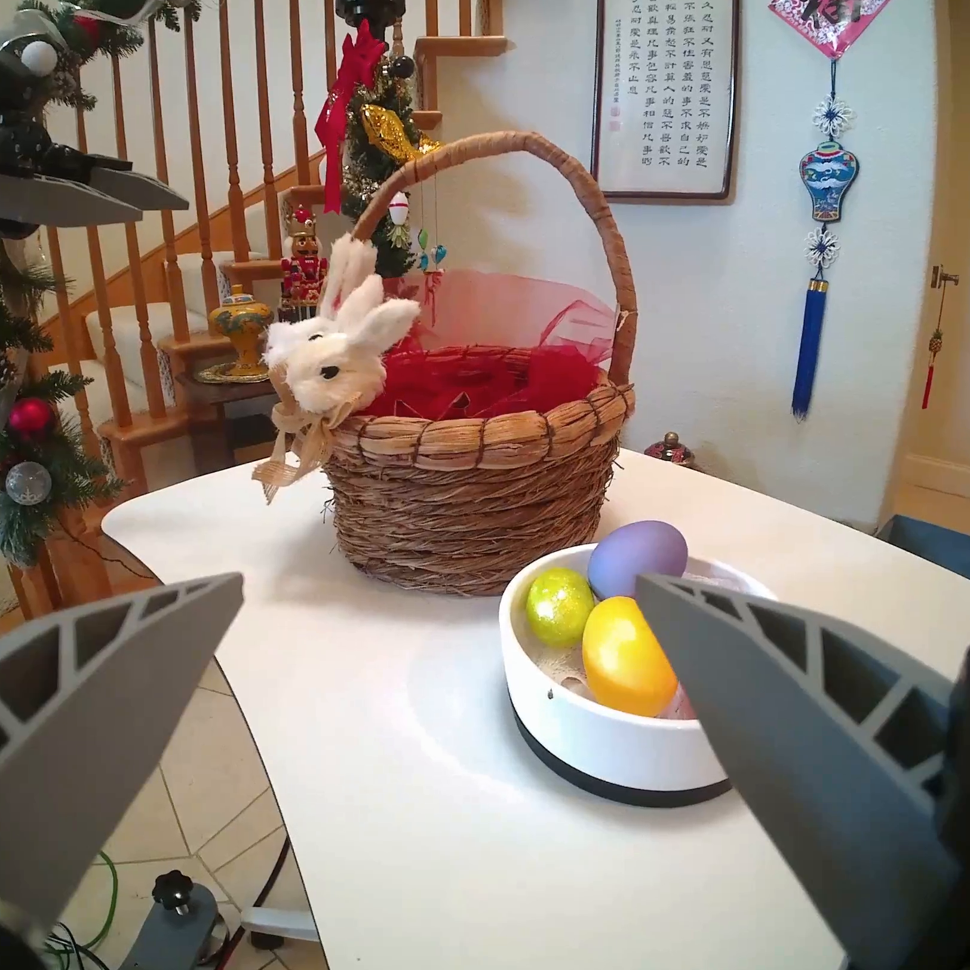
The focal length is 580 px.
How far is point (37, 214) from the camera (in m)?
0.302
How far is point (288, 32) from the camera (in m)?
1.457
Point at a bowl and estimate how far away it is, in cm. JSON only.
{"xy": [622, 757], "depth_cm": 21.5}
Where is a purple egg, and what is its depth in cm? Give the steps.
Location: (648, 547)
Opposite edges: (588, 579), (683, 537)
Apparent size = √((683 - 588)² + (579 - 537)²) = 104 px
Real size ≈ 5.2 cm
Depth = focal length · real size / apparent size = 580 · 5.2 / 104 = 29.0 cm
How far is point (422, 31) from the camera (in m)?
1.539
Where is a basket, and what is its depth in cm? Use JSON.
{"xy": [447, 506], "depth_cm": 34.2}
